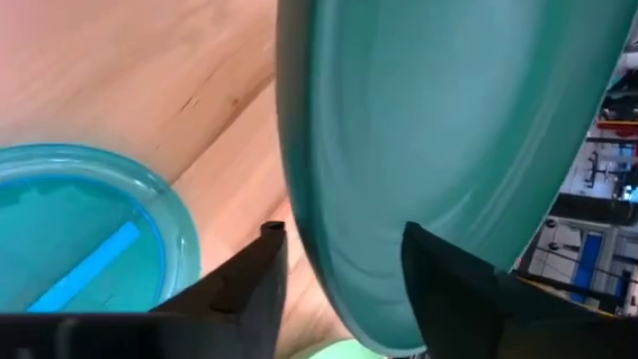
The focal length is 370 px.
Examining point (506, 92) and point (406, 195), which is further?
point (506, 92)

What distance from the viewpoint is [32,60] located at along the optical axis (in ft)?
0.553

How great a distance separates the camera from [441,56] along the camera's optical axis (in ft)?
0.481

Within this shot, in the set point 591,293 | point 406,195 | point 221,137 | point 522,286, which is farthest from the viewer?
point 591,293

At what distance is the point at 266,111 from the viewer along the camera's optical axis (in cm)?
27.1

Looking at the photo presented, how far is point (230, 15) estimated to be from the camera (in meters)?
0.238

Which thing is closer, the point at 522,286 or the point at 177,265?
the point at 522,286

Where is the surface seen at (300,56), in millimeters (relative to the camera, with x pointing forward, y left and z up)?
(75, 4, 26)

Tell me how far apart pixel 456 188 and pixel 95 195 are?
192 mm

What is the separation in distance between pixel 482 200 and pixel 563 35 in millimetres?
98

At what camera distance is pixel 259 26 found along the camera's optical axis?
254 millimetres

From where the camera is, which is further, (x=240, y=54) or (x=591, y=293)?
(x=591, y=293)

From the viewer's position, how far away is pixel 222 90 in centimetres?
24.3

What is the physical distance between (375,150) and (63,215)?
0.166 m

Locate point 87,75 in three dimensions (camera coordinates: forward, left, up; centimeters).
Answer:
(18.6, 12.0, 5.4)

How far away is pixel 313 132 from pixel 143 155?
16.5cm

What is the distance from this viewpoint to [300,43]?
0.074m

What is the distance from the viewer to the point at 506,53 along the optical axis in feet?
0.580

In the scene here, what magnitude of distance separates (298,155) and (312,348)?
0.269 m

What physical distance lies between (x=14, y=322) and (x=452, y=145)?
16.9 cm

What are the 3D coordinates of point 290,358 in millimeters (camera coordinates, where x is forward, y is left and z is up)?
(304, 24, -149)

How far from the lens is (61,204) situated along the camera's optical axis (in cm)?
18.6

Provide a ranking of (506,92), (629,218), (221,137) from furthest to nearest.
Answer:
1. (629,218)
2. (221,137)
3. (506,92)
